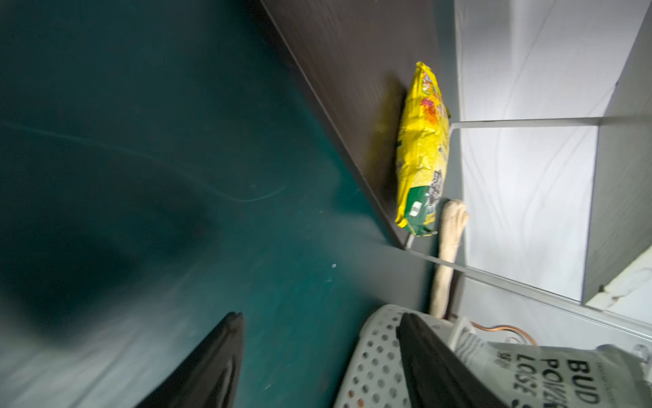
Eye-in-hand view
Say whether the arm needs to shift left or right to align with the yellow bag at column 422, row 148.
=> right
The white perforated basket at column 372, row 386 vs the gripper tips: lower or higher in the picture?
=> lower
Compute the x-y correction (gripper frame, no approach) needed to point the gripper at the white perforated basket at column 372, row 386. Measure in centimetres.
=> 4.5 right / 14.8 down
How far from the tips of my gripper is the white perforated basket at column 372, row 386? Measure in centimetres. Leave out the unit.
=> 16.3
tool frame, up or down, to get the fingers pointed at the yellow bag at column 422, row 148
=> up
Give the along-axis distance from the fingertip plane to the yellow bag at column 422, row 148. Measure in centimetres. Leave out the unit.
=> 14.2
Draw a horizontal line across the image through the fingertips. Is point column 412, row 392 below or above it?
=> below
